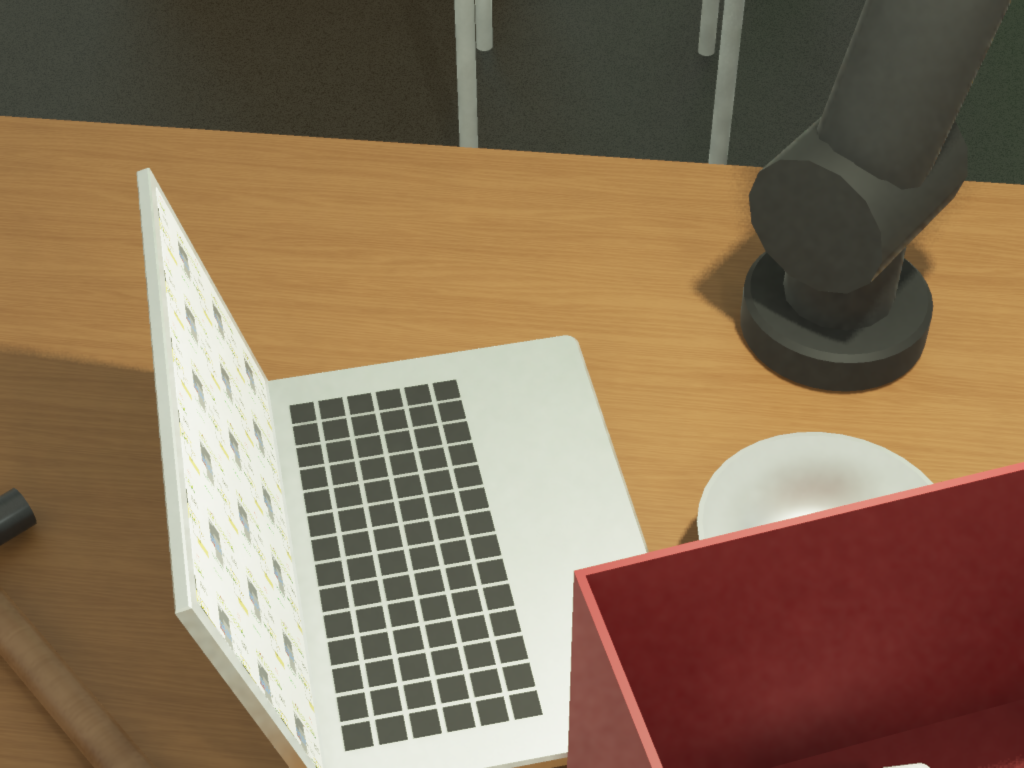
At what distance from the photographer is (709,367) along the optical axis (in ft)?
3.713

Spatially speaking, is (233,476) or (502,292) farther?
(502,292)

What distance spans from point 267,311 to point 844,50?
1915 mm

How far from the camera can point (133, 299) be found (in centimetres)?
118.1

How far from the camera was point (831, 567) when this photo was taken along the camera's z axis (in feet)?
2.594

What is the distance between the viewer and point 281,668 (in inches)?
34.69

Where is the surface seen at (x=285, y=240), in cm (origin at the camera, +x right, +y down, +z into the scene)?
(-16.6, -10.5, 122.3)

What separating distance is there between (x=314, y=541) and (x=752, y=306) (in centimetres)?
33.6

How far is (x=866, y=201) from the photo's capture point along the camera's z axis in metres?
0.996

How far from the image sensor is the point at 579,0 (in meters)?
2.969

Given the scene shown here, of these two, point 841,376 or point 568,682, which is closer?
point 568,682

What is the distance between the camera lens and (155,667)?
969 mm

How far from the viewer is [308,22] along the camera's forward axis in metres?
2.927

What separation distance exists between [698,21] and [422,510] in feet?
6.744

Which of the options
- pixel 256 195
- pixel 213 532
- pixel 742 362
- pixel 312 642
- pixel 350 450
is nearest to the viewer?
pixel 213 532

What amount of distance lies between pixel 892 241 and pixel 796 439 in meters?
0.134

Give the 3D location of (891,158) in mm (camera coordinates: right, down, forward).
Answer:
(225, -134, 993)
